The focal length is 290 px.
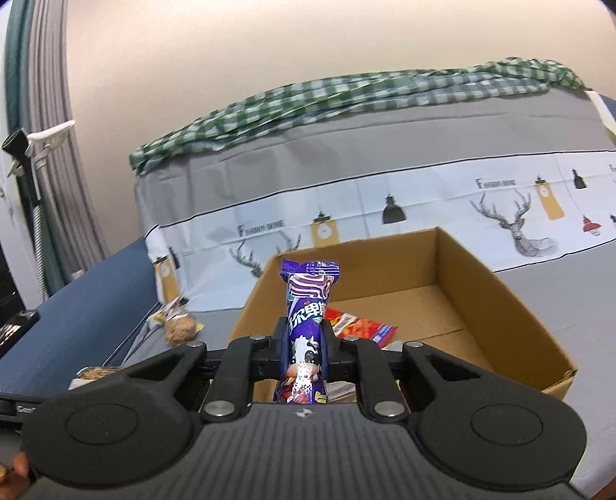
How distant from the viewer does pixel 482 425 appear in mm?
44

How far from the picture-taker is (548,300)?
1.161 ft

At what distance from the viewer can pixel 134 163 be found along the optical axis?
0.68 meters

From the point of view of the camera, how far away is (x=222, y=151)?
0.70 m

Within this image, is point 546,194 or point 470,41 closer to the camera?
point 546,194

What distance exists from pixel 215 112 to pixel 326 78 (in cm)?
36.8

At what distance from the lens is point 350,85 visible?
2.198ft

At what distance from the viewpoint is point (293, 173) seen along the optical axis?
27.12 inches

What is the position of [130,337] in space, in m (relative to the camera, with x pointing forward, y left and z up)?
(0.510, 0.367, -0.168)

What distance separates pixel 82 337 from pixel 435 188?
81.1cm

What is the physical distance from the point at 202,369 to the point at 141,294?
0.60m

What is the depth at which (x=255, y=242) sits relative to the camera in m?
0.72

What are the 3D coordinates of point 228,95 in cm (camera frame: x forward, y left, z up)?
(80.8, 25.0, 53.0)

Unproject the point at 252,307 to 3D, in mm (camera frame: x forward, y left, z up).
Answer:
(346, 64, -61)

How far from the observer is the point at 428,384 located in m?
0.07

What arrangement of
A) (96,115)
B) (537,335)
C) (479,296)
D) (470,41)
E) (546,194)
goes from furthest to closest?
(96,115) > (470,41) > (546,194) > (479,296) > (537,335)

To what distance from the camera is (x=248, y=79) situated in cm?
78.9

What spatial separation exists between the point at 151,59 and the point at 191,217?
66.9 cm

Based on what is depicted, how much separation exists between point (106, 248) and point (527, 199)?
1489mm

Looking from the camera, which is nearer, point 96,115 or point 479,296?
point 479,296

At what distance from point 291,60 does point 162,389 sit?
96.3 centimetres

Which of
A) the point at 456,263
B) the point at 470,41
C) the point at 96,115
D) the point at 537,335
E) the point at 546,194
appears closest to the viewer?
the point at 537,335
